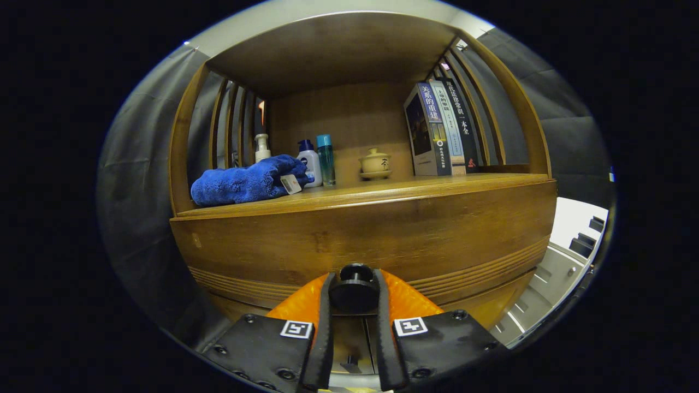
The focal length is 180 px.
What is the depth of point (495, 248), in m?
0.15
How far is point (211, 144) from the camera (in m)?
0.26
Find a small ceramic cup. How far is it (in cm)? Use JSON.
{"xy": [374, 161], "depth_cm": 41.8}
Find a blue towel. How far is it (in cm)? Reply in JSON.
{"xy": [236, 184], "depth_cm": 19.9}
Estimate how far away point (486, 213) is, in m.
0.15
